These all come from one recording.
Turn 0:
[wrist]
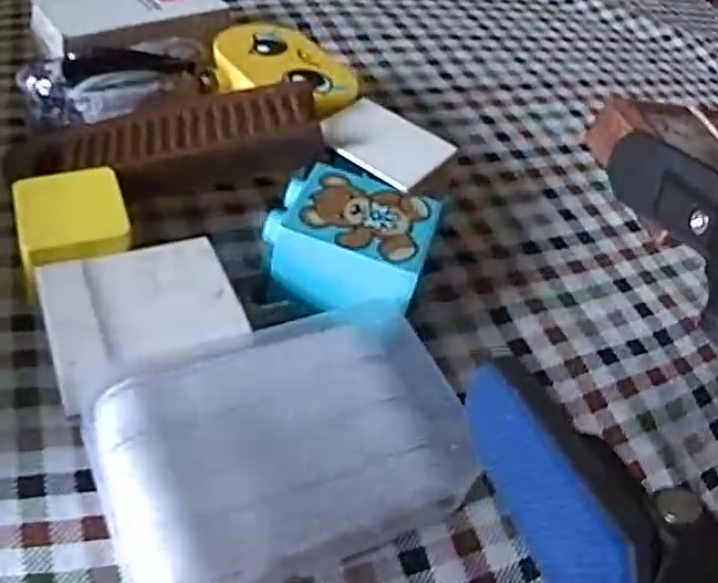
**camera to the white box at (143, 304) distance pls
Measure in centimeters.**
15.4 cm.

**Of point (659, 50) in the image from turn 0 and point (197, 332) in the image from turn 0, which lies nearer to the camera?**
Point (197, 332) in the image from turn 0.

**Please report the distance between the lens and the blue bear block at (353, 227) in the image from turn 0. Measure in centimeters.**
17.3 cm.

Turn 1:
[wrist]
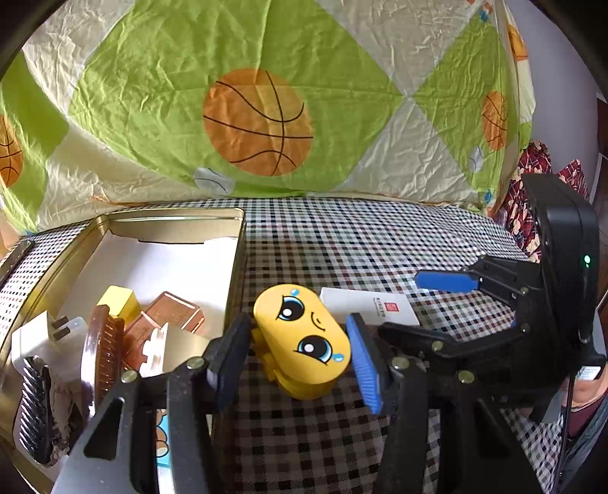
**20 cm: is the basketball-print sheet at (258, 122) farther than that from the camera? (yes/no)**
Yes.

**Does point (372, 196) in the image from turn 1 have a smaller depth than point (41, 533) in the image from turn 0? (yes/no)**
No.

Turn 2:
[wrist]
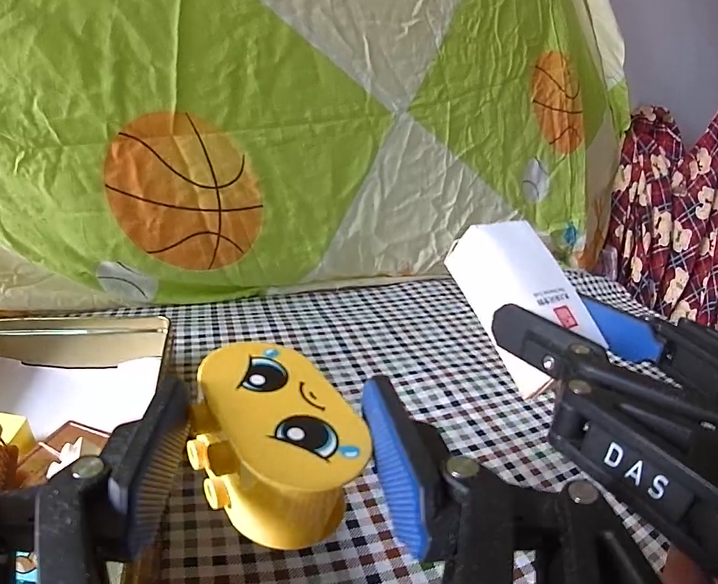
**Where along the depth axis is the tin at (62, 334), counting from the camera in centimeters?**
27.4 cm.

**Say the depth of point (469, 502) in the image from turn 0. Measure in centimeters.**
16.1 cm.

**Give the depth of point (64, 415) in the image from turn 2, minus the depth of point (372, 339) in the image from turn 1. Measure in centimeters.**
13.7 cm.

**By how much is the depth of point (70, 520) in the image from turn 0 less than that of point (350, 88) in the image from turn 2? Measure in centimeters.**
27.7 cm.

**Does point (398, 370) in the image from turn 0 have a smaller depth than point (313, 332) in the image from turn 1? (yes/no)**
No.

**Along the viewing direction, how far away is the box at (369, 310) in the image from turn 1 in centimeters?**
16.5 cm.

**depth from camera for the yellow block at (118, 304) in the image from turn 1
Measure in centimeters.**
13.8 cm.

